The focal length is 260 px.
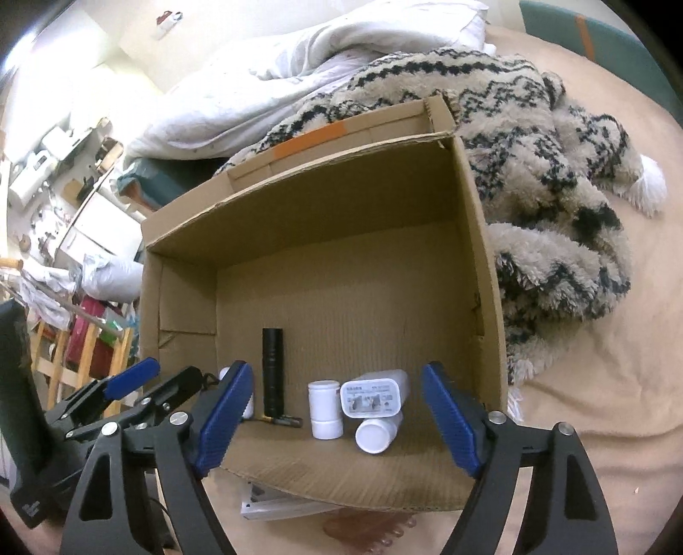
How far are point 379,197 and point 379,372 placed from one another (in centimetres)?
13.0

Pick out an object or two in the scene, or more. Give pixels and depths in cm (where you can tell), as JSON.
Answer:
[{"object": "tan sheet", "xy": [598, 406]}, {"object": "patterned shaggy blanket", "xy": [547, 205], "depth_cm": 14.7}]

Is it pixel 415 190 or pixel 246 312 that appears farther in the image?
pixel 246 312

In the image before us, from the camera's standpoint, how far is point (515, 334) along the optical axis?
6.44 inches

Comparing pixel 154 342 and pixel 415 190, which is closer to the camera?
pixel 415 190

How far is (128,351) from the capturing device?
1081 millimetres

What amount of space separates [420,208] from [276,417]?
22.3cm

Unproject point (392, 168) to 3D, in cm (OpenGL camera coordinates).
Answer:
(3.0, 7.3, -13.6)

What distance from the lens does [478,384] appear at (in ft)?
0.48

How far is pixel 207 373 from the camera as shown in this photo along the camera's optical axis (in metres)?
0.26

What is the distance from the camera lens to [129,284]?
4.817ft

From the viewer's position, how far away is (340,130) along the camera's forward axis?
27.0 cm

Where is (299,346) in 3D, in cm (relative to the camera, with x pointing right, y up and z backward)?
(-3.7, -4.6, -23.9)

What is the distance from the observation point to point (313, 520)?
0.561 feet

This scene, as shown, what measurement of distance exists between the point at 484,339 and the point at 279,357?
181 millimetres

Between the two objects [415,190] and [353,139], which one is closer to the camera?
[415,190]

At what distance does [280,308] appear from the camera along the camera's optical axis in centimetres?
25.5

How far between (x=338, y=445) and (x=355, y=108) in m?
0.37
